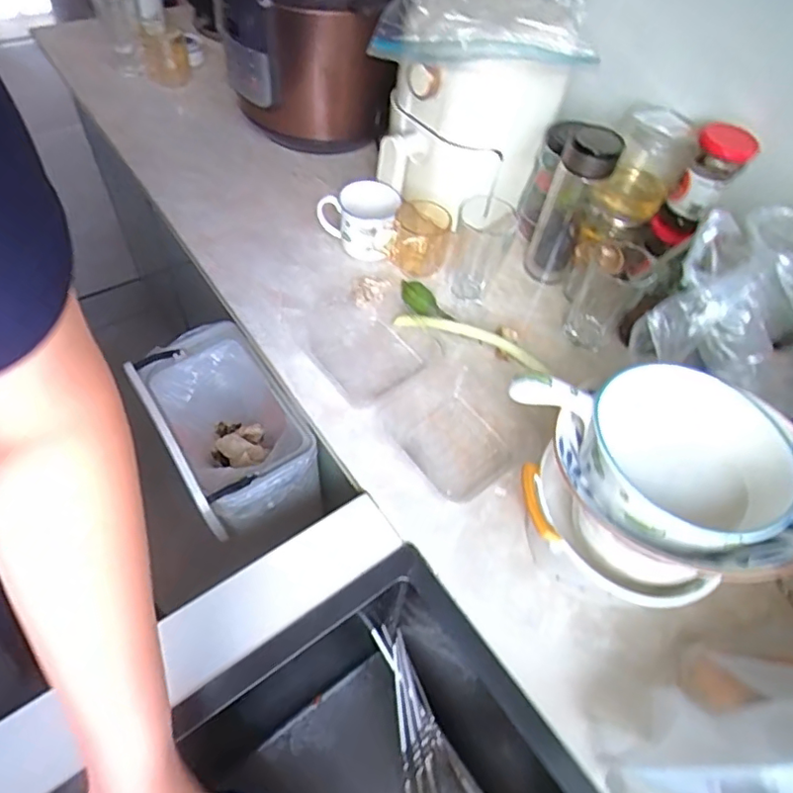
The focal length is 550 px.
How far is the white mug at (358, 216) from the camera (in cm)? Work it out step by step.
Edges: (316, 206), (400, 206)
True span ≈ 11.6 cm
Span in pixels = 400 - 316 = 84 px
Depth = focal length · true span / span in pixels = 550 · 11.6 / 84 = 76.0 cm
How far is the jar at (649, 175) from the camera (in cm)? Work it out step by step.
Edges: (676, 112), (612, 225)
True span ≈ 16.6 cm
Span in pixels = √((676 - 612)² + (225 - 112)²) = 130 px
Depth = focal length · true span / span in pixels = 550 · 16.6 / 130 = 70.2 cm
